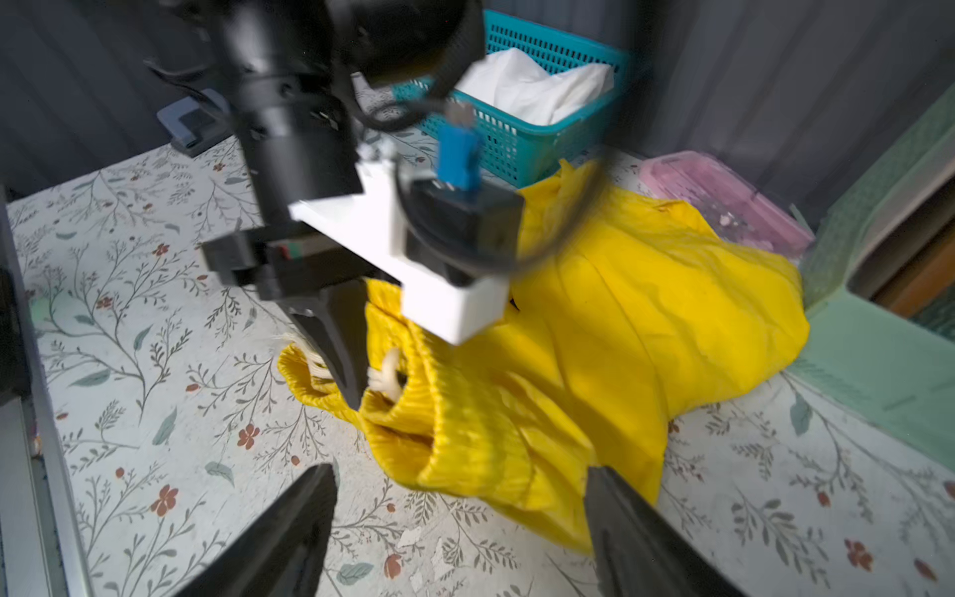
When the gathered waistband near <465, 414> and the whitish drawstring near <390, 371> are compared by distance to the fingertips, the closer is the gathered waistband.
